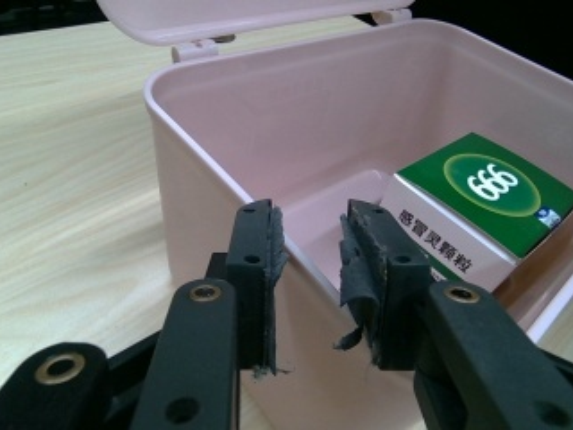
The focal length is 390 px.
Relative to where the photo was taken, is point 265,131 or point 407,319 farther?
point 265,131

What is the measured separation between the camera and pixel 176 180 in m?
0.15

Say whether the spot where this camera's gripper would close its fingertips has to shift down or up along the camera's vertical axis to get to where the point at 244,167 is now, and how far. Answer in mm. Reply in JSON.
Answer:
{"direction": "up", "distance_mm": 35}

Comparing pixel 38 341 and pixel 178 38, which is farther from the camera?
pixel 38 341

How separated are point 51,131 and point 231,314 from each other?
0.32m

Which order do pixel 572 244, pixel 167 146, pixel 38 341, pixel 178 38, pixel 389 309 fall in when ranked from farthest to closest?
pixel 572 244 → pixel 38 341 → pixel 178 38 → pixel 167 146 → pixel 389 309

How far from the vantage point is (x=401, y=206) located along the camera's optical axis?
22.0 centimetres

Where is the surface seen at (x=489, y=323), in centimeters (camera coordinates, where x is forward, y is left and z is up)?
(6.4, -3.3, -1.8)

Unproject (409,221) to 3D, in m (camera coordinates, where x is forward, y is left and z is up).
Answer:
(0.220, -0.069, -0.004)

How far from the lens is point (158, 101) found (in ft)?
0.53

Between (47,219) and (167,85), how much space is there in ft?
0.49

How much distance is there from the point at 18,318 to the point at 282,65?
0.636 ft

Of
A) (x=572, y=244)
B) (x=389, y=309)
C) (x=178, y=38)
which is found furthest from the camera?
(x=572, y=244)

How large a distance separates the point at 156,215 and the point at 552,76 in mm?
260

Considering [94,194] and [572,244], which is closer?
[572,244]

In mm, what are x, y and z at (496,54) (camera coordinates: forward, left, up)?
(242, -130, 99)

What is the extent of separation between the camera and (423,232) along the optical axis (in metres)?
0.21

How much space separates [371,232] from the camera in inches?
3.49

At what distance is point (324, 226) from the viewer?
0.919 feet

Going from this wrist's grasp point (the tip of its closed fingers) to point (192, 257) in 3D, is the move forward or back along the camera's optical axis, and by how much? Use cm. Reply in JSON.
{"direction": "forward", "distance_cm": 6.6}

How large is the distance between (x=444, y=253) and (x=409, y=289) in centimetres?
14.7

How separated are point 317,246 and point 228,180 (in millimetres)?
174

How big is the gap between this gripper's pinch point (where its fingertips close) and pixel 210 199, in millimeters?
34

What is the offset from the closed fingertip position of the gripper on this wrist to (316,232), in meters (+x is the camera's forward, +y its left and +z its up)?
(0.163, -0.013, -0.006)

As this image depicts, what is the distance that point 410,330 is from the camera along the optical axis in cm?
7.8

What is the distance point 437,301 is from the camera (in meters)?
0.07

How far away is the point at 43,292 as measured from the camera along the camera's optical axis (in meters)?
0.21
